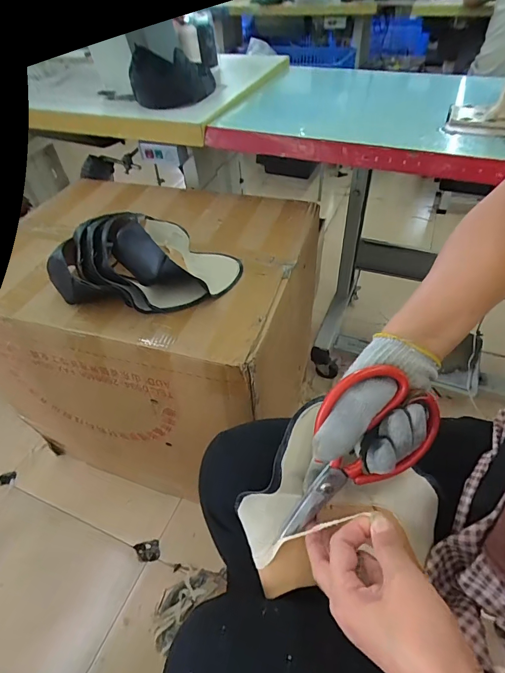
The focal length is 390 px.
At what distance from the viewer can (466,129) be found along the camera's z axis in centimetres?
72.9

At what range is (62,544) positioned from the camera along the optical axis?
0.969 m

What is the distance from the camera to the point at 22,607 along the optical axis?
88.1 centimetres

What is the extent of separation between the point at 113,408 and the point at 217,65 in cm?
100.2

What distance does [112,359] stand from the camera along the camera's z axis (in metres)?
0.624

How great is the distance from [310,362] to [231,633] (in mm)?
970

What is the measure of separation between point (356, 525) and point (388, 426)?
0.082m

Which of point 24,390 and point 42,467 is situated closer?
point 24,390

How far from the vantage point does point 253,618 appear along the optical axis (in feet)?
0.984

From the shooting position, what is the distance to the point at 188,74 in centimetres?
87.4

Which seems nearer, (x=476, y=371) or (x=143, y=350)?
(x=143, y=350)

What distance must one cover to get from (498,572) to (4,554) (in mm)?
1101

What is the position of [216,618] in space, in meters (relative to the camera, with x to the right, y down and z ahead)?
(-0.029, 0.224, 0.306)

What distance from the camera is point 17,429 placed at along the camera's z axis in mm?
1180

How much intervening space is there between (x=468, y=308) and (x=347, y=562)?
235 mm

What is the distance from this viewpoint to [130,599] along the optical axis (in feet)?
2.916

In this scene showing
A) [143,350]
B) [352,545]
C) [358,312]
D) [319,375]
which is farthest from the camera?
[358,312]

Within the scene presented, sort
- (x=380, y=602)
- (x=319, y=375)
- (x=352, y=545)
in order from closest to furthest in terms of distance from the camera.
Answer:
1. (x=380, y=602)
2. (x=352, y=545)
3. (x=319, y=375)

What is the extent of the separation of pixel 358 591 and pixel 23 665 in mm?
934

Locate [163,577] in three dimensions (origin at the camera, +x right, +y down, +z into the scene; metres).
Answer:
(-0.211, 0.569, 0.910)

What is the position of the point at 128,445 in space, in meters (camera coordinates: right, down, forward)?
(-0.263, 0.232, 0.817)

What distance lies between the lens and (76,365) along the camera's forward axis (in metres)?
0.668

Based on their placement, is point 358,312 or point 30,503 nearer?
point 30,503
